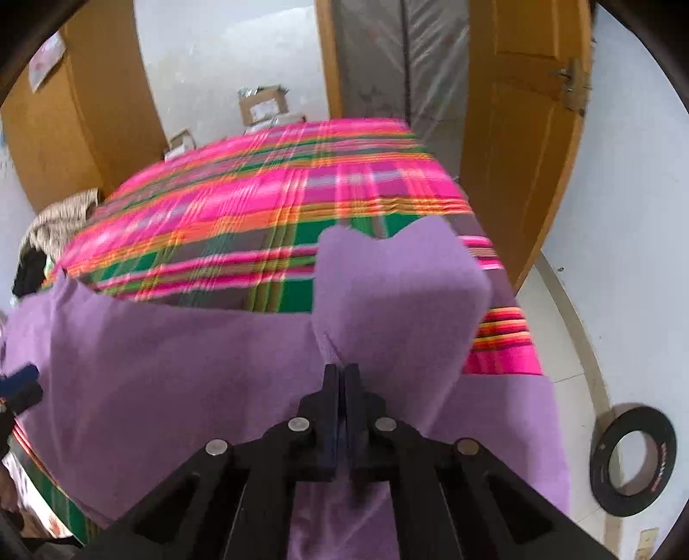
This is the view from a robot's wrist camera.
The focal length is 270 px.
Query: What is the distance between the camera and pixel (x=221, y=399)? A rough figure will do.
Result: 132 mm
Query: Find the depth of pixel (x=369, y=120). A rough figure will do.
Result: 483 mm
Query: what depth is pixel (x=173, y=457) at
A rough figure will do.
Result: 110 mm
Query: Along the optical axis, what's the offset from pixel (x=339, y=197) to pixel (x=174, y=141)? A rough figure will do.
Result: 811 mm
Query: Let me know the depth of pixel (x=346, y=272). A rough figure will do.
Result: 171 mm
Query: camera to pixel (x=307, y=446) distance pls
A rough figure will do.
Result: 73 mm
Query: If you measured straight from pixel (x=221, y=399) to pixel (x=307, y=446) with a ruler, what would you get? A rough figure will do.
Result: 83 mm
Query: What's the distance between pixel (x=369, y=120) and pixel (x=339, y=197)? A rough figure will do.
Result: 374 mm
